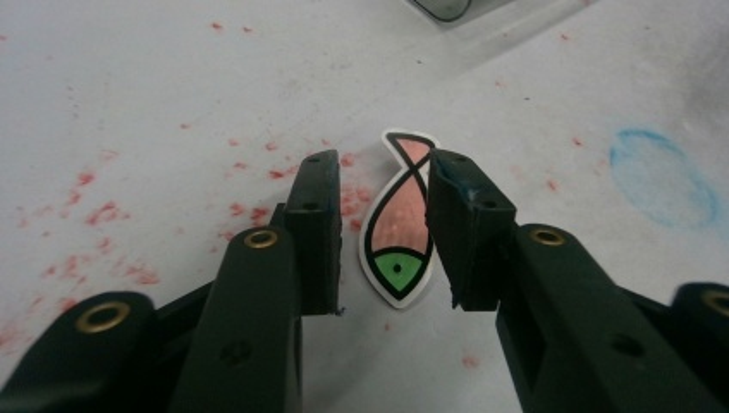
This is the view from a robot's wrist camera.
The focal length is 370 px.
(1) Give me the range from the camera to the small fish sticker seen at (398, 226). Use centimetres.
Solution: about 12.0 cm
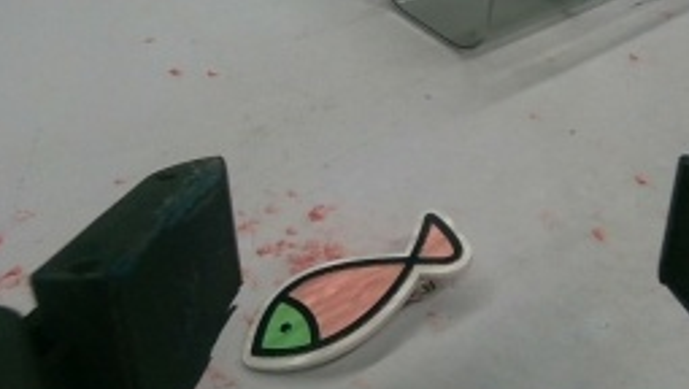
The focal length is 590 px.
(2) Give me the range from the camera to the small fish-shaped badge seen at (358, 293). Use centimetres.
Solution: about 13.6 cm
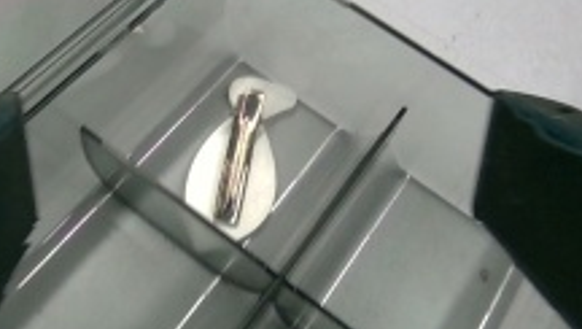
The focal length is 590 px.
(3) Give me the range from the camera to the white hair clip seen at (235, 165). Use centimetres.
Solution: about 16.4 cm
